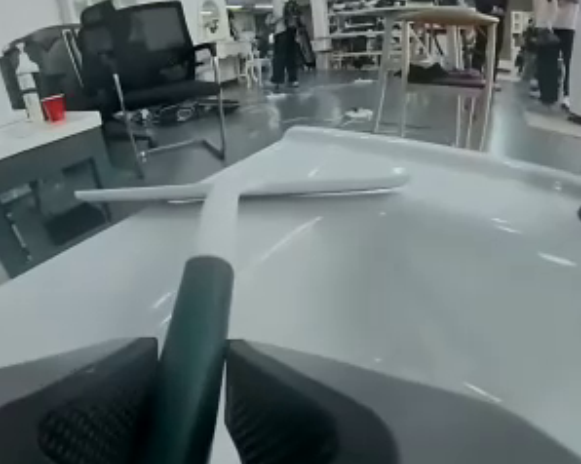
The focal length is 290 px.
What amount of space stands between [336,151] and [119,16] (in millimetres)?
1838

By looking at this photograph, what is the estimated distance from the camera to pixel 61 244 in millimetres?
707

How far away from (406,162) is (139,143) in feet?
7.019

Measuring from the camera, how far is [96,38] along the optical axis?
152.5cm

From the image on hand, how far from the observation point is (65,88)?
5.161 ft

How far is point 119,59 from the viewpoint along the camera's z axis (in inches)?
51.57

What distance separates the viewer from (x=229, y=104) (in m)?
2.769

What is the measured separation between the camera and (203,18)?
12.428ft

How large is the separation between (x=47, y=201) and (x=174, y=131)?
154.3 cm

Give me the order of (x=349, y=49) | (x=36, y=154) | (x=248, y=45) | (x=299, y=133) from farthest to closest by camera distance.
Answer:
(x=349, y=49), (x=248, y=45), (x=36, y=154), (x=299, y=133)

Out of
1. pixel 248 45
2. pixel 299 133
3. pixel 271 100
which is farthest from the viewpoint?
pixel 248 45

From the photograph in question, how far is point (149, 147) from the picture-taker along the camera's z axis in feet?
6.135

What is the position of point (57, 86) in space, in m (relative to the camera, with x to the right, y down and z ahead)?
(-1.652, -1.061, 1.517)

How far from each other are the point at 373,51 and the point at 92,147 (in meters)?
5.916

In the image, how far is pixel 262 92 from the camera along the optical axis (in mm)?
3618

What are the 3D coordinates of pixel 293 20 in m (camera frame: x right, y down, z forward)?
(0.200, -2.830, 3.470)

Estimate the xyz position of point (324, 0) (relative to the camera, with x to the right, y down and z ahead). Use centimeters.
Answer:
(92.5, -431.2, 477.8)

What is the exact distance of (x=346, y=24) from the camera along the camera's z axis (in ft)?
16.442

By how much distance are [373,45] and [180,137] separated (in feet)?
15.692

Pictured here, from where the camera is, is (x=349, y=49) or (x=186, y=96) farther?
(x=349, y=49)

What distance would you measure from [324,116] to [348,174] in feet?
7.484

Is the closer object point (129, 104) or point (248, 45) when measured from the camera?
point (129, 104)
